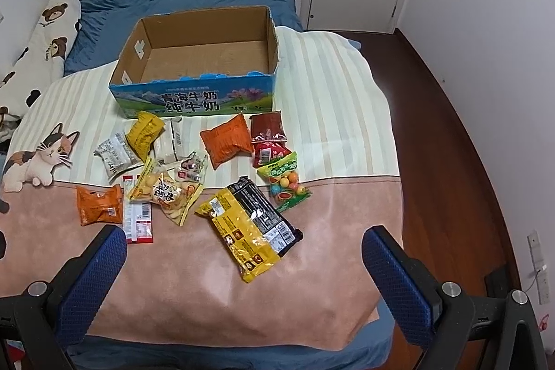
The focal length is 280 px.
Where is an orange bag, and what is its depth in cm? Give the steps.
Location: (226, 139)
Edges: (207, 150), (249, 132)
Span in pixels = sqrt((249 - 207)^2 + (150 - 132)^2) = 46 px
Physical span: about 8.0 cm
Distance = focal length * physical span / span in pixels = 280 * 8.0 / 46 = 48.7 cm
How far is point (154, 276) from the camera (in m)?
0.385
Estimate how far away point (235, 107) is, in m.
0.508
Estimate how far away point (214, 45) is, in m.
0.623
